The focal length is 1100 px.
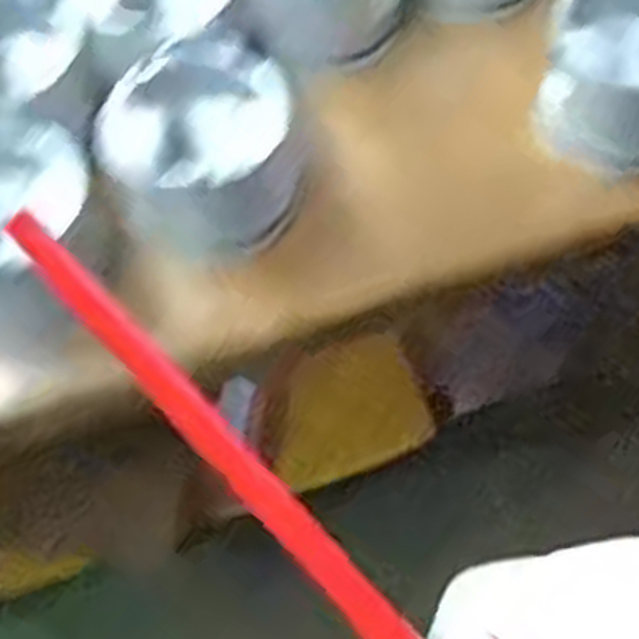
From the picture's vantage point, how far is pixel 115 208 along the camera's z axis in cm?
57.6

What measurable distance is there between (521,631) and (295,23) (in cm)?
42.4

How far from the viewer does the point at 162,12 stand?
61.4 centimetres

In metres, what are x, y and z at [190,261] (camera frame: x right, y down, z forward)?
(-0.069, -0.032, 0.595)

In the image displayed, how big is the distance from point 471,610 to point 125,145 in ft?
1.181

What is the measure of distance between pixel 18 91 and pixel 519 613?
1.388 feet

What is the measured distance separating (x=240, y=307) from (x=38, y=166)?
0.129 metres

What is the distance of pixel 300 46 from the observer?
2.088 feet

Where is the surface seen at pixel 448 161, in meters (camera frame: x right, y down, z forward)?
(0.078, -0.096, 0.659)

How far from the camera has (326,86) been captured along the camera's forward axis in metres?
0.638

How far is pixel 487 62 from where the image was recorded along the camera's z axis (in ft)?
2.200

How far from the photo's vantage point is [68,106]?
606 mm

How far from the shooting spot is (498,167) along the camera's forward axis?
665mm

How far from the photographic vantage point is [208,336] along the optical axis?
59.3cm

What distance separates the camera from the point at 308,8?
0.624 m

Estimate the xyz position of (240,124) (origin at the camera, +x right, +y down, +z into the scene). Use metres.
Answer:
(-0.040, -0.099, 0.551)

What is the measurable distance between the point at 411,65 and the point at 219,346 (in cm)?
21.1
